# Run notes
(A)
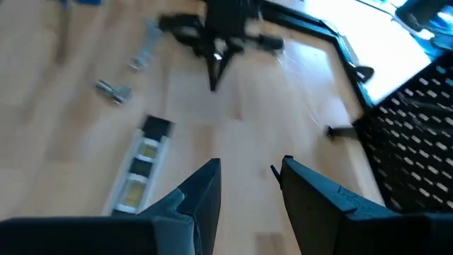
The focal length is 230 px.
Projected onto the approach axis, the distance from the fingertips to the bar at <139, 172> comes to 14.8 cm.
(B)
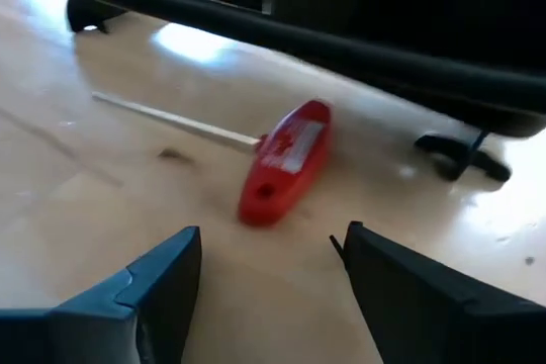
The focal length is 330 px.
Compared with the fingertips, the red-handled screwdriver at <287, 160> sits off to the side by 0.7 cm to the right.
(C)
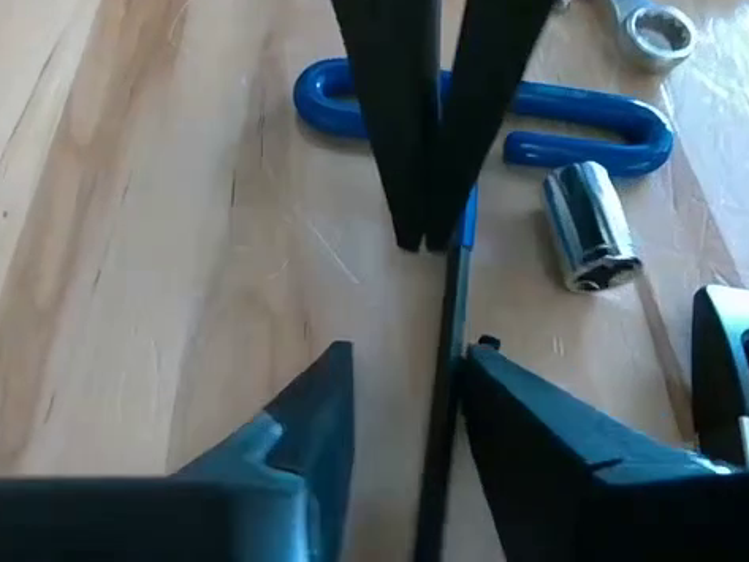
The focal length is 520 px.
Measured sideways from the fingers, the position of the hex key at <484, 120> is 1.0 cm to the right.
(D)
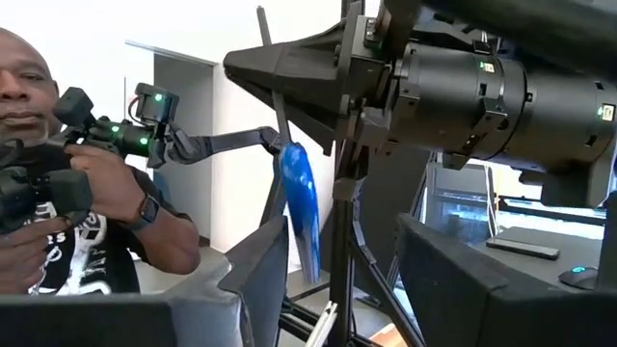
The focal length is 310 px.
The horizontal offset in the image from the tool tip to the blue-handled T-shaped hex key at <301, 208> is 1.5 cm to the left.
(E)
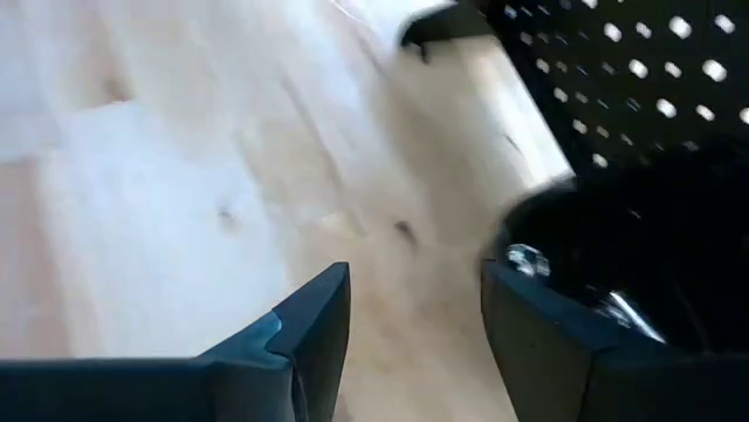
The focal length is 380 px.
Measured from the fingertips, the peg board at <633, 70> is 17.6 cm away.
